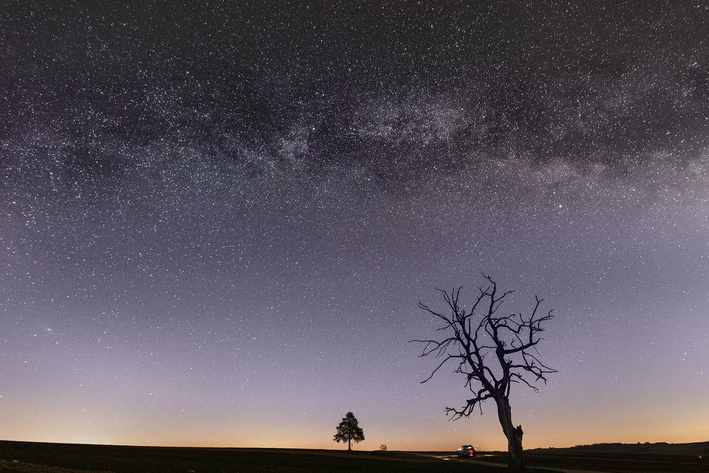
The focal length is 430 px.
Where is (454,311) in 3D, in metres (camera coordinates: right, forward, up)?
(8.18, 34.83, -6.33)

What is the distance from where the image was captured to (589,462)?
5379 centimetres

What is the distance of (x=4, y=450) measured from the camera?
3075cm

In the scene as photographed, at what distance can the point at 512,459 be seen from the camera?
3023cm

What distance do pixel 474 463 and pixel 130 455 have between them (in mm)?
34467

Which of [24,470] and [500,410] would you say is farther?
[500,410]

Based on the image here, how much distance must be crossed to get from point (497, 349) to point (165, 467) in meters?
24.5

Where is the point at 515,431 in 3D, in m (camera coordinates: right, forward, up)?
(11.35, 30.03, -13.94)

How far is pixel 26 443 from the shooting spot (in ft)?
160

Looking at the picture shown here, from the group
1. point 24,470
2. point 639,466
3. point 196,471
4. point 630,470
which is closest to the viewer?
point 24,470

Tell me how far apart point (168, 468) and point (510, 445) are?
22.9 meters

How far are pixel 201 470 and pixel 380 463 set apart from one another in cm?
2268

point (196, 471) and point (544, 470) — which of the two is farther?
point (544, 470)

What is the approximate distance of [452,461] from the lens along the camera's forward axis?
53.2m

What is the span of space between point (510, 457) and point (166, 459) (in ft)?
89.6

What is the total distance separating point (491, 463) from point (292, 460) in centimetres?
2073

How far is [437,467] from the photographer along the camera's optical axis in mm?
39014

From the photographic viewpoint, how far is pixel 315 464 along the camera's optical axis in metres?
39.0

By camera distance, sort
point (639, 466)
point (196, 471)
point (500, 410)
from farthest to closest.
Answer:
point (639, 466)
point (500, 410)
point (196, 471)

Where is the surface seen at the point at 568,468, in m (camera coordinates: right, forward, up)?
(19.72, 39.13, -21.66)

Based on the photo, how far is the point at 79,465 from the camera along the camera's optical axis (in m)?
24.1

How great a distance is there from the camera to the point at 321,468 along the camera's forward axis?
3361cm
